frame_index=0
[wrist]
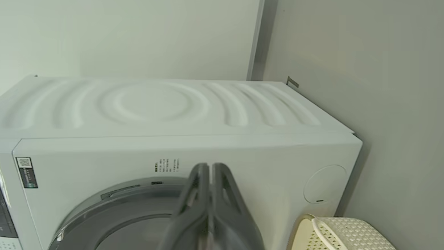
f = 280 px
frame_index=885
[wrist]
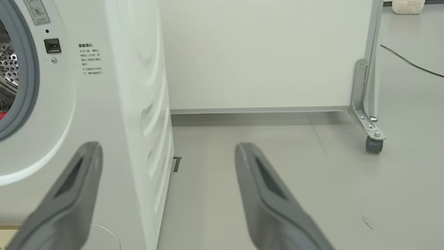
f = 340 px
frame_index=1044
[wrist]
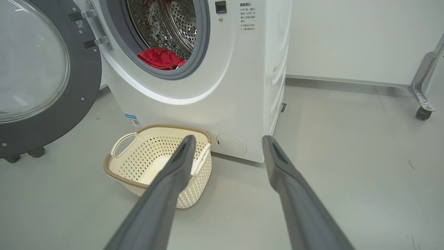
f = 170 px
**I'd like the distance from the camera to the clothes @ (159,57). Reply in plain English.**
Close to 0.534 m.

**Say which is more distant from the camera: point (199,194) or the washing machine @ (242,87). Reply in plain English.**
point (199,194)

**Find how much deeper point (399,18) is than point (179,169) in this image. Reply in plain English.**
By about 0.517 m.

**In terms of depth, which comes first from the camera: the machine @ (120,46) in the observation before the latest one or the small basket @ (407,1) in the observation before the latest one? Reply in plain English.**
The machine is in front.

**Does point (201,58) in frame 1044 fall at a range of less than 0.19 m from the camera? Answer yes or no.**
no

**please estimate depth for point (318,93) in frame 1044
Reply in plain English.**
About 0.928 m from the camera.

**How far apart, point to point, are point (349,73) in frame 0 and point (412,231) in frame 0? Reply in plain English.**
That's roughly 0.394 m.

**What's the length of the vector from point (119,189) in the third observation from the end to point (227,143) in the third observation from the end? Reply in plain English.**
It comes to 0.219 m.

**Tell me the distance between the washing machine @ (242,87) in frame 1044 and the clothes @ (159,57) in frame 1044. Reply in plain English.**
About 0.304 m, straight-line.

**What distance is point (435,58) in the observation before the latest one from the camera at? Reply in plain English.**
It's about 1.841 m away.

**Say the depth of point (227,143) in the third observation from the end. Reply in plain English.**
It's 0.526 m away.

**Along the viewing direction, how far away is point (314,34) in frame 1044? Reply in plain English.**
Roughly 0.755 m from the viewpoint.

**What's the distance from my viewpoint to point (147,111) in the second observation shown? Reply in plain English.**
Depth: 0.637 m.

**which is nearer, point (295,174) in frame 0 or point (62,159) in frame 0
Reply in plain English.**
Closer: point (62,159) in frame 0

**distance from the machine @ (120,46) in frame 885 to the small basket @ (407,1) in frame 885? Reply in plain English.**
2.851 m

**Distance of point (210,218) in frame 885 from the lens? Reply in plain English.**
It's 0.794 m away.

